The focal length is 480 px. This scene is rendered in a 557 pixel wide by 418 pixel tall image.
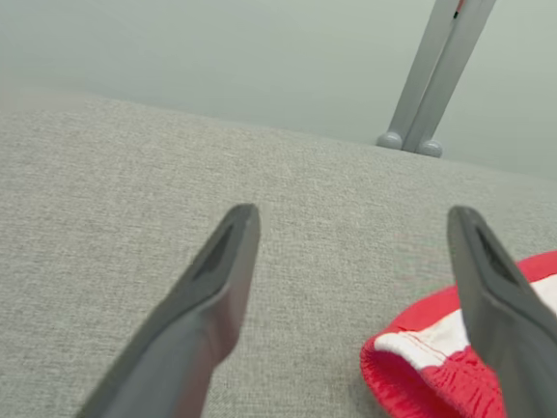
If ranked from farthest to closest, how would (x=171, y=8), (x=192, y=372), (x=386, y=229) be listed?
1. (x=171, y=8)
2. (x=386, y=229)
3. (x=192, y=372)

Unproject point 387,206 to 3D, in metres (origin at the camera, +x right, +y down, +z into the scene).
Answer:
(0.074, -0.002, 0.313)

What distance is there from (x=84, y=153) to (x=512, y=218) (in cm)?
29.8

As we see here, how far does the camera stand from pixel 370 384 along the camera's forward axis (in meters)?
0.182

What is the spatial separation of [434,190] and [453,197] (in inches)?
0.58

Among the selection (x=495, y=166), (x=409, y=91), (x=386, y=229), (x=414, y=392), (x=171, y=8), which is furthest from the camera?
(x=495, y=166)

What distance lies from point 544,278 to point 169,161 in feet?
0.799

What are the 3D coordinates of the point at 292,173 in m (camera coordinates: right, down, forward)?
(0.011, -0.025, 0.327)

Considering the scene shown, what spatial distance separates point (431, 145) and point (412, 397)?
0.594m

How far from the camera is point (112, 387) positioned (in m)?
0.068

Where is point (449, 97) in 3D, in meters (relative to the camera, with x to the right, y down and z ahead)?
(0.252, -0.165, 0.666)

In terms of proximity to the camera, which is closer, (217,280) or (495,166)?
(217,280)

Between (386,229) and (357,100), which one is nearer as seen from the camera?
(386,229)

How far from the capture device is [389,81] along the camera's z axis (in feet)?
2.137

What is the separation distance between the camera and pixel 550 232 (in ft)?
1.081

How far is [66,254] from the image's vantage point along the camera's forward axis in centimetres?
23.5

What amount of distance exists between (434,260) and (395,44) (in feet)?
1.420

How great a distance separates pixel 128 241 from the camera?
0.808 feet

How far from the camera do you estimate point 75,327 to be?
20.5cm

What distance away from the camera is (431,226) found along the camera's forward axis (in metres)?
0.304

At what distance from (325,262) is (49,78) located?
56.5 cm

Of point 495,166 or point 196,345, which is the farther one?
point 495,166

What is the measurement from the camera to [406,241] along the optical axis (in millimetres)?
284
